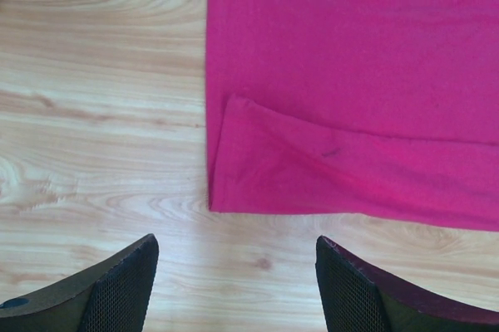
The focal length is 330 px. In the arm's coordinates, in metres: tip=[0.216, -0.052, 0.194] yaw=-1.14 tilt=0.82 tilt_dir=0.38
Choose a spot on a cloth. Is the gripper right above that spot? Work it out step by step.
Cloth: pixel (350, 105)
Going straight down, the gripper lands at: (227, 213)
Gap right in the picture ≈ 0.126 m
Gap up in the picture ≈ 0.113 m
Picture right, in the arm's axes = (cos(yaw), sin(yaw)) = (cos(-1.14), sin(-1.14)) = (0.418, -0.909)
Picture up, in the arm's axes = (-sin(yaw), cos(yaw)) = (0.909, 0.418)
Move = gap right × picture right + gap up × picture up = 0.126 × (0.418, -0.909) + 0.113 × (0.909, 0.418) = (0.155, -0.067) m
Target = tip + move = (0.216, -0.052) + (0.155, -0.067) = (0.371, -0.119) m
Distance to move = √(0.155² + (-0.067)²) = 0.169 m
Lined up (within 0.02 m)? 0.169 ≥ 0.02, so no
